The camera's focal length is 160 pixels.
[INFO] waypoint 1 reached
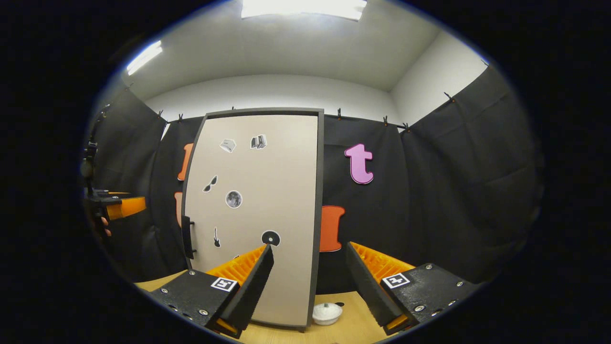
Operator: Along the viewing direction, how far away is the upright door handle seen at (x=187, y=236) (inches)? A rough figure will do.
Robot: 8 inches.
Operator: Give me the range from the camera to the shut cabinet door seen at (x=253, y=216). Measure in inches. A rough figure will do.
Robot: That's 9 inches.
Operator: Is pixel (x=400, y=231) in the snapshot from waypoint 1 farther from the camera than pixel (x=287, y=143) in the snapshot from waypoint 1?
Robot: Yes.
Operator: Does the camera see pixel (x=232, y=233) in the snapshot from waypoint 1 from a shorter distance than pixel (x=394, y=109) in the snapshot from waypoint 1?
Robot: Yes.
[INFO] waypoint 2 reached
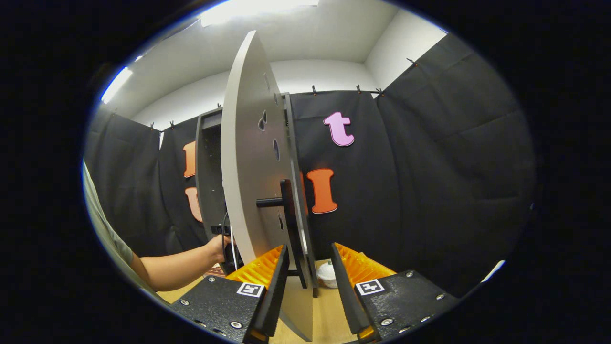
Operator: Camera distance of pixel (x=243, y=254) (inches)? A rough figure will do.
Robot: Maybe 4 inches.
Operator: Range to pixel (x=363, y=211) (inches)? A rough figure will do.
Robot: About 25 inches from the camera.
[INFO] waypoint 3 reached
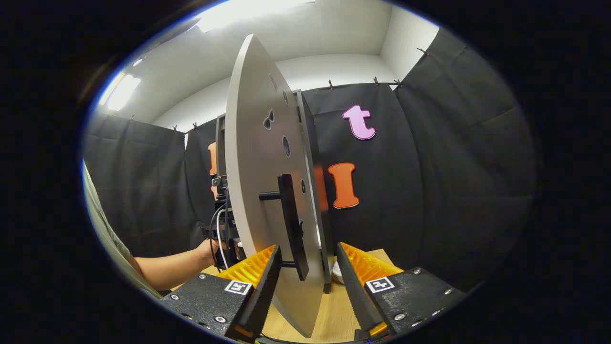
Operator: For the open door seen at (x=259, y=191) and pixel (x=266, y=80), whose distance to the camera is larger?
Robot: Pixel (x=266, y=80), by depth.
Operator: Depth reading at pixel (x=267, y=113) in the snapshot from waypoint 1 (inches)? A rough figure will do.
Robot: I'd say 11 inches.
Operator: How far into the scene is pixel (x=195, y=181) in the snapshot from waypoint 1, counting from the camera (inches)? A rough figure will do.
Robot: It's roughly 10 inches from the lens.
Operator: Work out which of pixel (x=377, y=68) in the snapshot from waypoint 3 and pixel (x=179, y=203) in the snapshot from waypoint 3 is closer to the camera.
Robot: Pixel (x=179, y=203) in the snapshot from waypoint 3, I think.
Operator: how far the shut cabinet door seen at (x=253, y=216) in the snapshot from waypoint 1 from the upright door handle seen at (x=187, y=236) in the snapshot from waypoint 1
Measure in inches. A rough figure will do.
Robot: My estimate is 6 inches.
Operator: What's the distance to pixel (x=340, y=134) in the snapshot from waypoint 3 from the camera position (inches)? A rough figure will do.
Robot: The camera is 26 inches from pixel (x=340, y=134) in the snapshot from waypoint 3.
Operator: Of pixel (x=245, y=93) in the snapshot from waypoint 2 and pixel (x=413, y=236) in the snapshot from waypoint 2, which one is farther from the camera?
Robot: pixel (x=413, y=236) in the snapshot from waypoint 2
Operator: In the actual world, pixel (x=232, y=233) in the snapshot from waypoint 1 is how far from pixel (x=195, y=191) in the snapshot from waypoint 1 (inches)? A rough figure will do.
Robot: Roughly 5 inches.
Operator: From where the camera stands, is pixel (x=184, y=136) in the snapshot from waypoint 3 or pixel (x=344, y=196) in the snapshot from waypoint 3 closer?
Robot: The nearer one is pixel (x=344, y=196) in the snapshot from waypoint 3.
